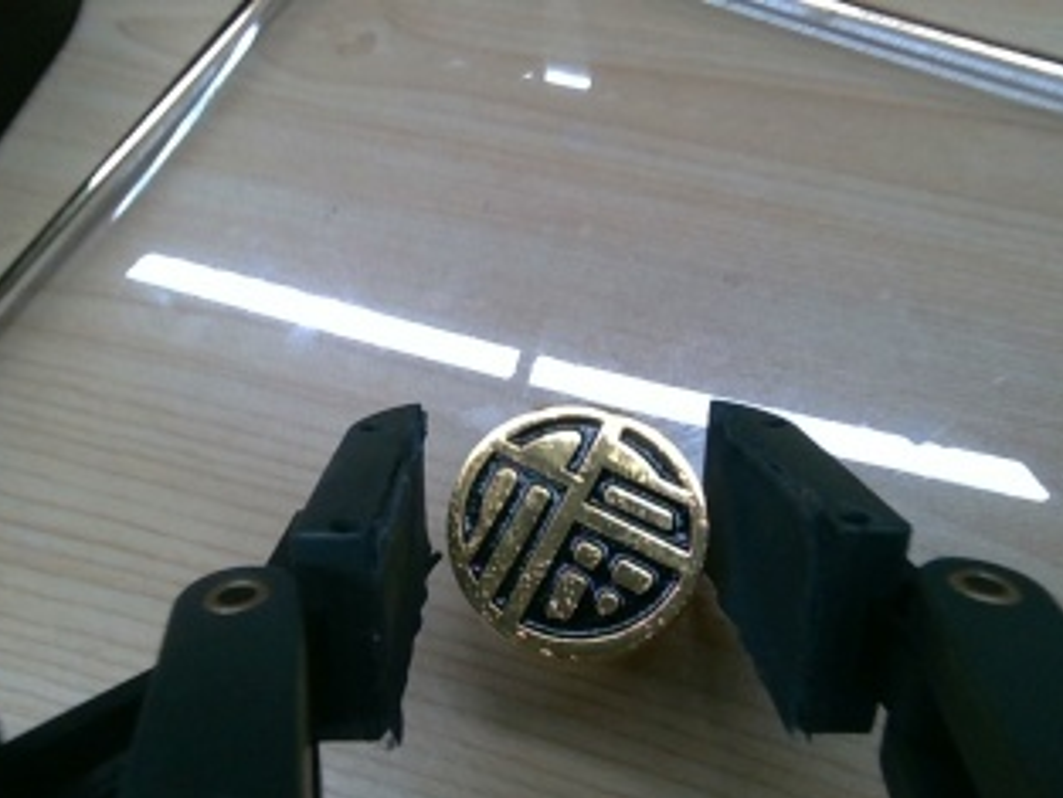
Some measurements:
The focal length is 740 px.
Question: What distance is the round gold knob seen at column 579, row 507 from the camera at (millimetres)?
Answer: 84 millimetres

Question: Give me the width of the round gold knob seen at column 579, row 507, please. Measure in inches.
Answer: 1.1 inches

